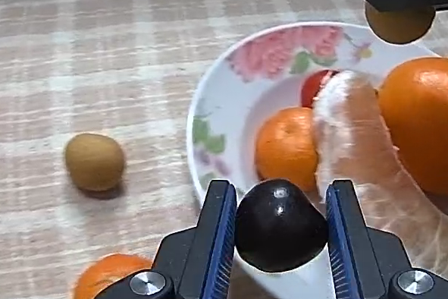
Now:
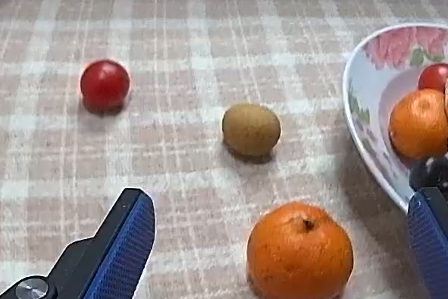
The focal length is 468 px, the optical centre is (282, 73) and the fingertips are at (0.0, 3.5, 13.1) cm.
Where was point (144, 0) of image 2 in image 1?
[13, 14]
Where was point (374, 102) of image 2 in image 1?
[235, 123]
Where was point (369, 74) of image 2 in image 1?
[233, 90]
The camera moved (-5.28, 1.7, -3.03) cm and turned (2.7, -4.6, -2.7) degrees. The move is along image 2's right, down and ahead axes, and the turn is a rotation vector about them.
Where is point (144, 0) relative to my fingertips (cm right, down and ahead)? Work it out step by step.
Same point in image 1: (13, 14)
Lens distortion: too large to triangulate
Depth ~ 29.7 cm
Right of the camera ~ -9.1 cm
Down from the camera ~ -4.8 cm
From the fingertips = (right, down, depth) - fingertips = (-9.1, -4.8, 29.7) - (0.0, 3.5, 13.1) = (-9.1, -8.3, 16.6) cm
Is that point where the fingertips would close? no
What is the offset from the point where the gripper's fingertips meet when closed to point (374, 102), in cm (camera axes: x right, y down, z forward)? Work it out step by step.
Same point in image 1: (235, 123)
Lens distortion: small
Corrected for the turn = (235, 123) rotated by (-2.7, 4.6, 2.7) degrees = (270, 144)
Disparity in x = 270 - 374 = -104 px
Pixels from centre = 270 - 282 = -12 px
Depth = (focal length * move right - pixels from centre * move ahead) / disparity = (468 * (-5.28) - (-12) * (-3.03)) / (-104) = (-2471.04 - 36.36) / (-104) = -2507.4 / (-104) = 24.1 cm
Right of the camera = (x - centre x) * depth / focal length = (374 - 282) * 24.1 / 468 = 4.7 cm
Down from the camera = (y - centre y) * depth / focal length = (102 - 73) * 24.1 / 468 = 1.5 cm
From the fingertips = (right, down, depth) - fingertips = (4.7, 1.5, 24.1) - (0.0, 3.5, 13.1) = (4.7, -2.0, 11.0) cm
Is that point where the fingertips would close? no
